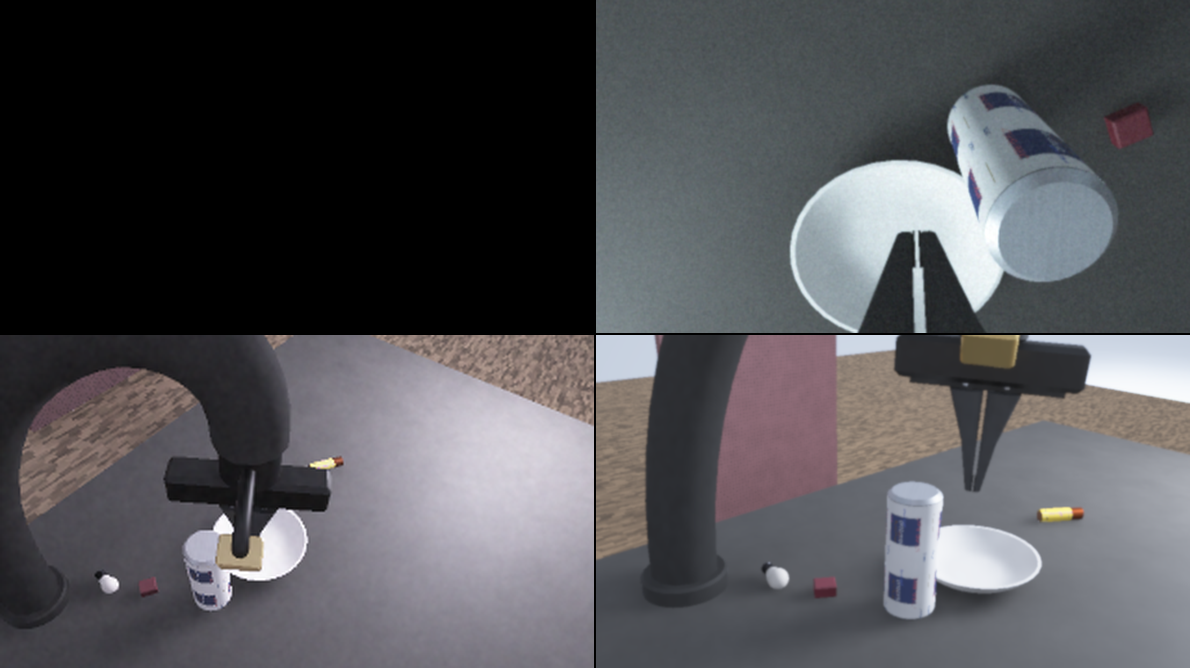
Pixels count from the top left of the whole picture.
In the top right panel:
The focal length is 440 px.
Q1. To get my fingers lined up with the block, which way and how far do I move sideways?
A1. Approximately 0.141 m to the right.

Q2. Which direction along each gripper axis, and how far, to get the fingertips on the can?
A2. Looks like 0.042 m to the right, 0.013 m up and 0.011 m forward.

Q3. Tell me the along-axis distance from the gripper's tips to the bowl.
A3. 0.137 m from the fingertips.

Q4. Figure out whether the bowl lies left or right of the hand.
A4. Left!

